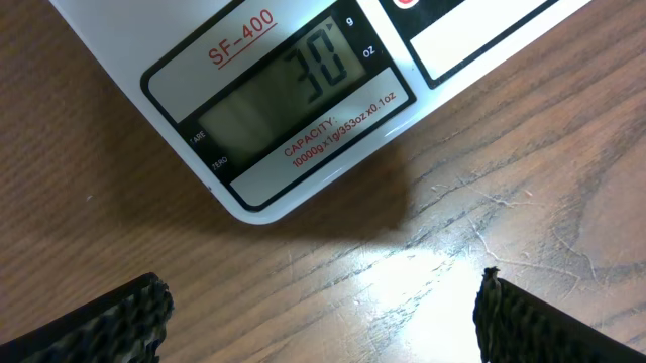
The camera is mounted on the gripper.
Is the spot at x=560, y=37 or is the spot at x=218, y=344 the farther one from the camera?
That's the spot at x=218, y=344.
Is the spot at x=417, y=137 or is the spot at x=111, y=68 the farther one from the camera?
That's the spot at x=417, y=137.
Is the spot at x=579, y=266 or is the spot at x=377, y=113 the farther one from the camera?
That's the spot at x=579, y=266.
Is the spot at x=381, y=179 less than 5 cm away from where the picture was taken?
No.
Checking: how far is the spot at x=111, y=68 from the spot at x=579, y=266?
That's roughly 18.7 cm.
